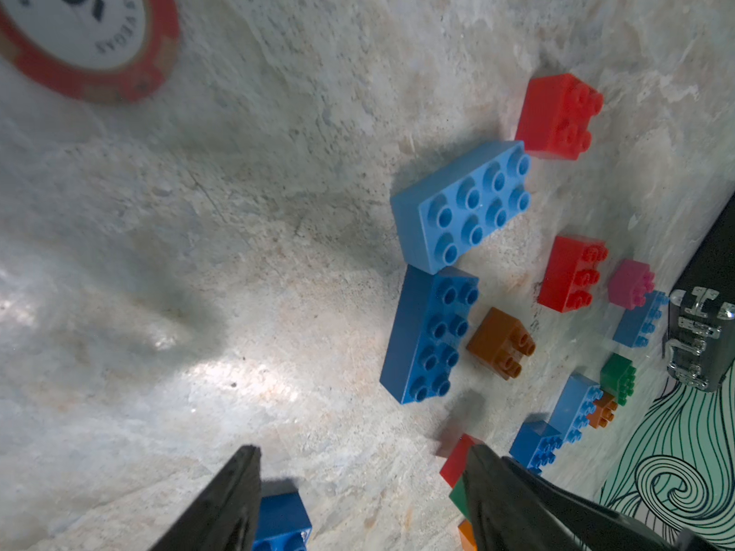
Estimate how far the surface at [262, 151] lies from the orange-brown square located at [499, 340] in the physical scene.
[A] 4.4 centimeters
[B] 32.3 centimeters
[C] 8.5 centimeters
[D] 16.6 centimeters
D
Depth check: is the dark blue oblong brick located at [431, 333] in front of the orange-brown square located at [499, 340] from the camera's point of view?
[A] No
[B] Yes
B
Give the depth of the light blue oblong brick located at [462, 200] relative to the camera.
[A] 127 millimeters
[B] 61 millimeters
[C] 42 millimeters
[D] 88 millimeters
A
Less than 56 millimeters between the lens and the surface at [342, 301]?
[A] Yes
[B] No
B
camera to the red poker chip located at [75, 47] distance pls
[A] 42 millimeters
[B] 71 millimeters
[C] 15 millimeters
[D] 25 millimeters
B
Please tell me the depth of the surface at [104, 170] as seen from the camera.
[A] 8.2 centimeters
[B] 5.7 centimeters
A
